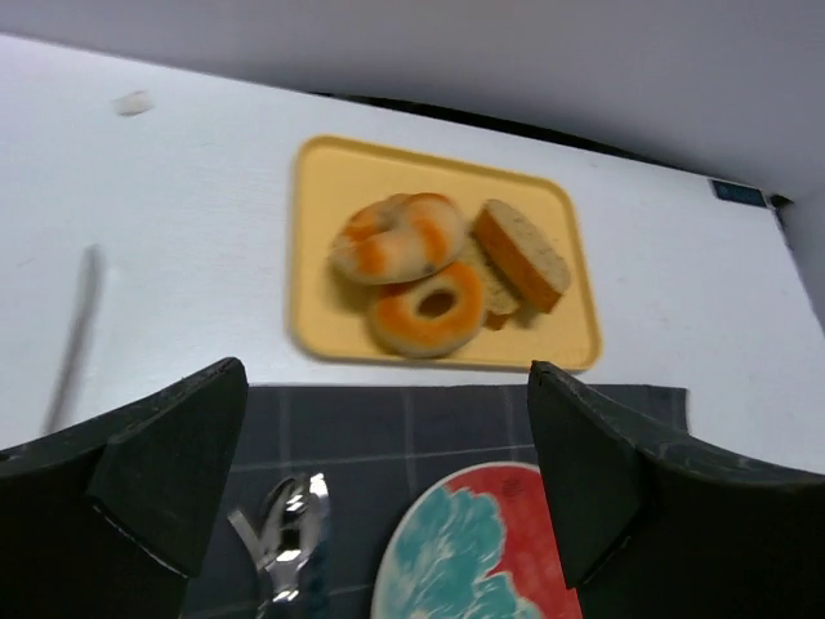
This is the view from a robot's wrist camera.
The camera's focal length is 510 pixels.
Left/right direction to push the yellow tray at 342,174 to the plate at 471,553: right.
Horizontal direction the bread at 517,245 must be moved in the image to align with the gripper: left.
The way the plate at 471,553 must go, vertically in the frame, to land at the yellow tray at 342,174 is up.
Sliding the plate at 471,553 over to the bread would move it in the image in this vertical direction: up.
